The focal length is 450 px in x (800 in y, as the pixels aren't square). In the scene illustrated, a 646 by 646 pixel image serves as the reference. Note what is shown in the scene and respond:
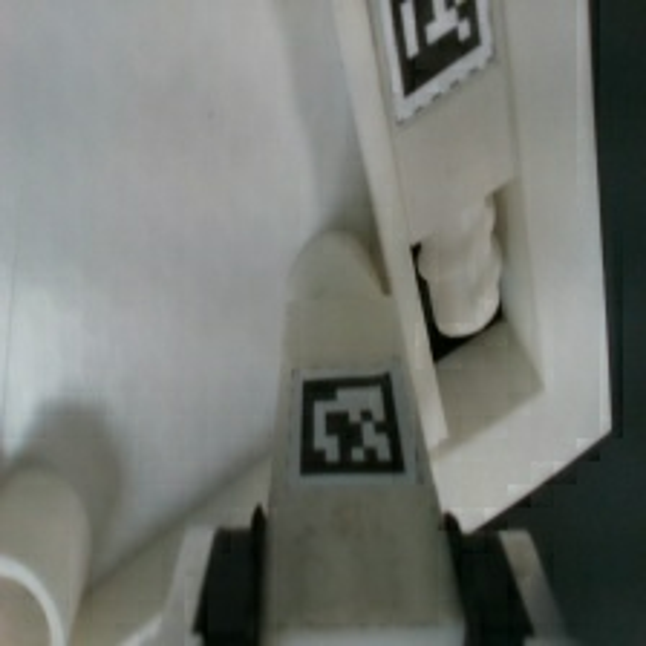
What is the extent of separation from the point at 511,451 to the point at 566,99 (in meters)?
0.06

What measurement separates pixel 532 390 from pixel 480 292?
2.5 cm

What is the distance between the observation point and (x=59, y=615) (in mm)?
142

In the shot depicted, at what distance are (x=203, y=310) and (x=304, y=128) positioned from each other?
1.80 inches

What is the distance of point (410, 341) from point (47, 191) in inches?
4.25

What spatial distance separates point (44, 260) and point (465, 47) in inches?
4.90

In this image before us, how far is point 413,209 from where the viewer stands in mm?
121

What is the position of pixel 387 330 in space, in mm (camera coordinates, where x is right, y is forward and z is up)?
(13, 101, -2)

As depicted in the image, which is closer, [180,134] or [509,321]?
[180,134]

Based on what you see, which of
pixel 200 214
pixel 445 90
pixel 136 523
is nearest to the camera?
pixel 445 90

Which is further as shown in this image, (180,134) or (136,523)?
(136,523)

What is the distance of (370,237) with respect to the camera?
14.4 centimetres

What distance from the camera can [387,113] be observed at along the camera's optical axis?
115mm

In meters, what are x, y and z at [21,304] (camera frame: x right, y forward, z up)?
(-0.093, 0.140, 0.002)

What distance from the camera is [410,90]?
0.373ft

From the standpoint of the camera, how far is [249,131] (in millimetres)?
134

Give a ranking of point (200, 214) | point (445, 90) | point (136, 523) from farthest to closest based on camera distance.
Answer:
point (136, 523), point (200, 214), point (445, 90)

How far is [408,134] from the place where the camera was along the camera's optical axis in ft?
0.38

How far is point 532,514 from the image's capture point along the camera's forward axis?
0.597ft

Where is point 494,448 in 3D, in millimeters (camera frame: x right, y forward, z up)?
(52, 143, -23)

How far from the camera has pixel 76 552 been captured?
152 mm

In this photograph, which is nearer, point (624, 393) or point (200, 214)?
point (200, 214)

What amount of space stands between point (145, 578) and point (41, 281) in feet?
0.21
